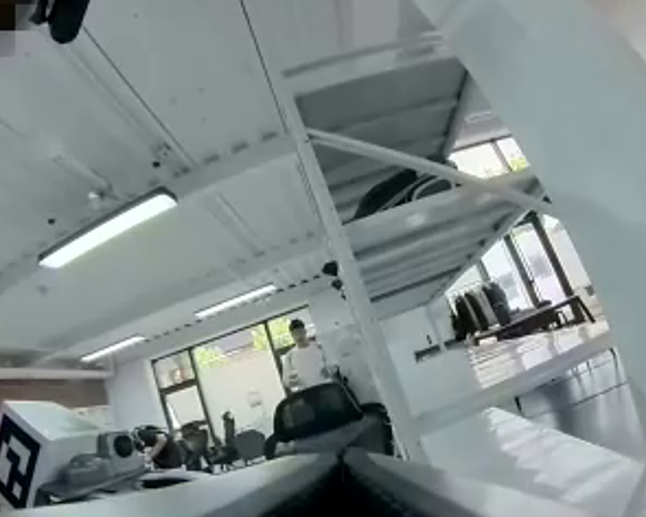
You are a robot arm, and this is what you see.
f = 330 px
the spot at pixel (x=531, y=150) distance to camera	0.59 m
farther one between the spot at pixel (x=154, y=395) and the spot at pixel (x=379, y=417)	the spot at pixel (x=154, y=395)
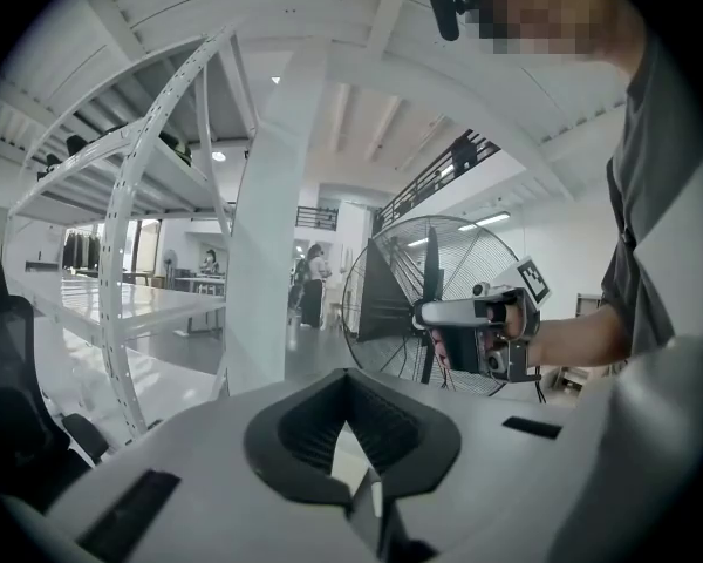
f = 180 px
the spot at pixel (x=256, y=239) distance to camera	0.61 m
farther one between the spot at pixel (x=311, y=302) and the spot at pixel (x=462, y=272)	the spot at pixel (x=311, y=302)
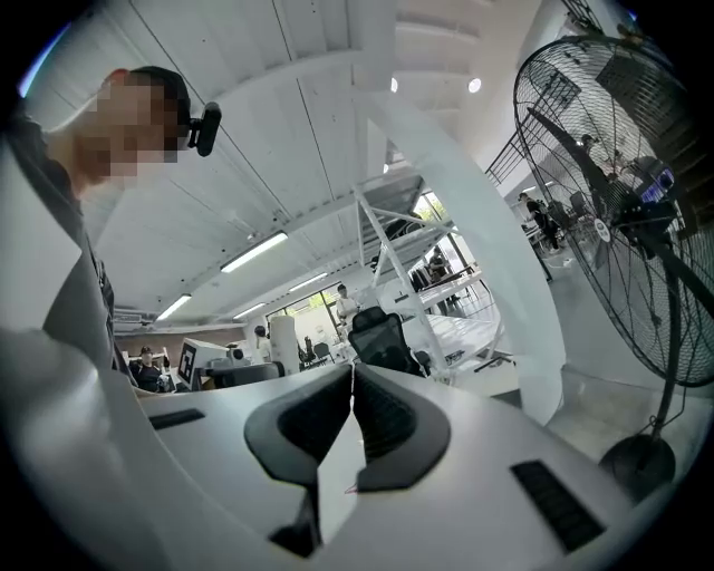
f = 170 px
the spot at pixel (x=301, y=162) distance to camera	1.66 m
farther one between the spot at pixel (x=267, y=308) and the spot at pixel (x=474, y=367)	the spot at pixel (x=267, y=308)
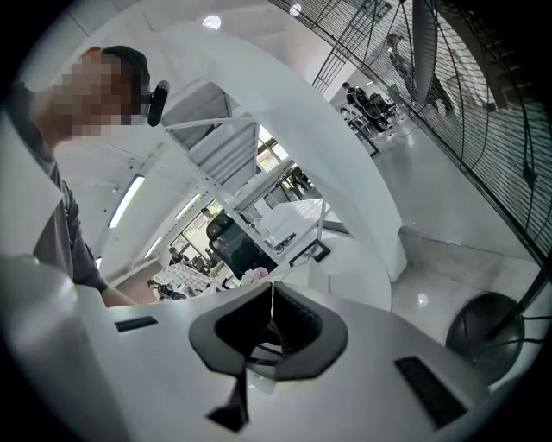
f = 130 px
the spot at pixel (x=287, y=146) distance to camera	0.61 m
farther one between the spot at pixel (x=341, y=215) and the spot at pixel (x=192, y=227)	the spot at pixel (x=192, y=227)
